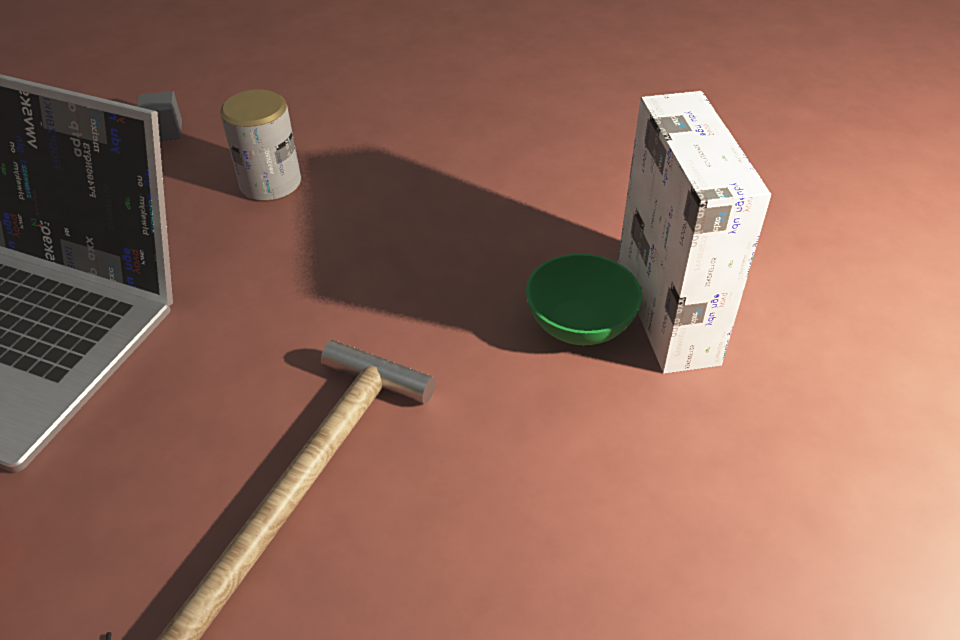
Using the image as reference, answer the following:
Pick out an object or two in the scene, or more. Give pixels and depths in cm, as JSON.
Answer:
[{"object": "cube", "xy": [165, 113], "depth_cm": 108.1}, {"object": "can", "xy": [261, 144], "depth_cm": 95.6}]

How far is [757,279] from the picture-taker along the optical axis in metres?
0.912

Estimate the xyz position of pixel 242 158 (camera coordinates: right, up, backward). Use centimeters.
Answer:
(-27.0, 18.3, -97.2)

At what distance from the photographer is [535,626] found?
0.645 metres

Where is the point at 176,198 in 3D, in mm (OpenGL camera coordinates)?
(-362, 145, -1022)

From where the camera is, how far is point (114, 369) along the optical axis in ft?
2.708

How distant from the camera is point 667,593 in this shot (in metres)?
0.663

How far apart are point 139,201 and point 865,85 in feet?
3.149

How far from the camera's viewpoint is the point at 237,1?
138.8 centimetres

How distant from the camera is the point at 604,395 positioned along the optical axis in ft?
2.633

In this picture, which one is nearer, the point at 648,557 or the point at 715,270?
the point at 648,557

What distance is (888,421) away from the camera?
778mm

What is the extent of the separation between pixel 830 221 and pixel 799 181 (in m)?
0.078

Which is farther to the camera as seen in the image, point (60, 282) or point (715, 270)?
point (60, 282)

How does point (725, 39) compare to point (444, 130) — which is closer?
point (444, 130)

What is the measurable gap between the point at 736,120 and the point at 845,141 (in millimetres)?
138

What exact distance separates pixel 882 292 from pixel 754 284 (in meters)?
0.132

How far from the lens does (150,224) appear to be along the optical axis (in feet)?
2.747
